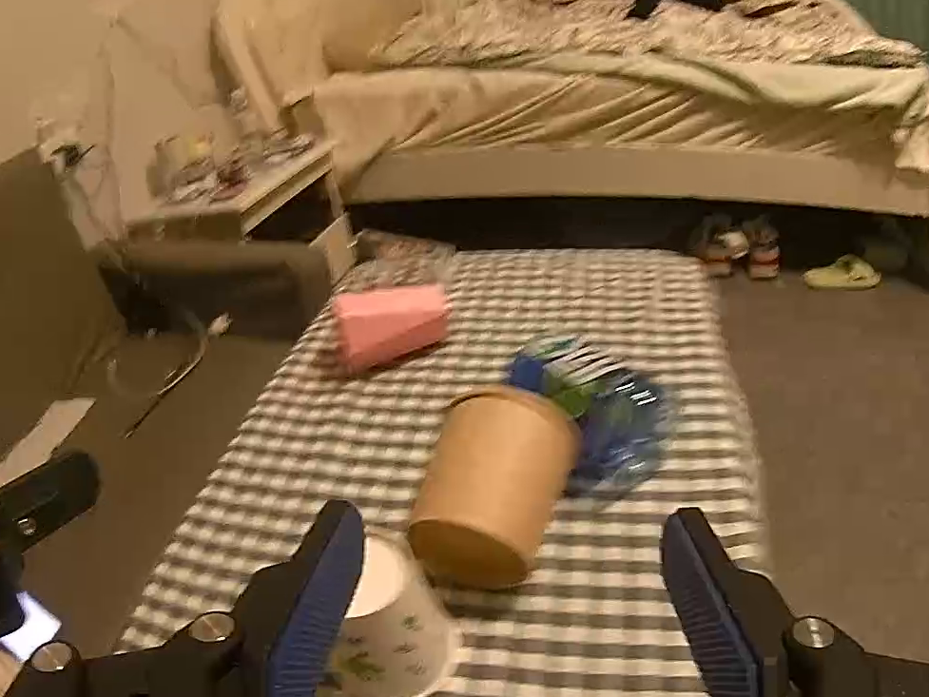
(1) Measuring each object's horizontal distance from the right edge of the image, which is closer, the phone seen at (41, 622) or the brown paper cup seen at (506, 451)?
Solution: The brown paper cup
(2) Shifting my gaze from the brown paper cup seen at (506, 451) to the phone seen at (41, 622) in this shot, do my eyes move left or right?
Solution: Left
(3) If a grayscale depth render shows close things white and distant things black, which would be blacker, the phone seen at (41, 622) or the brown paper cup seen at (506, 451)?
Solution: The phone
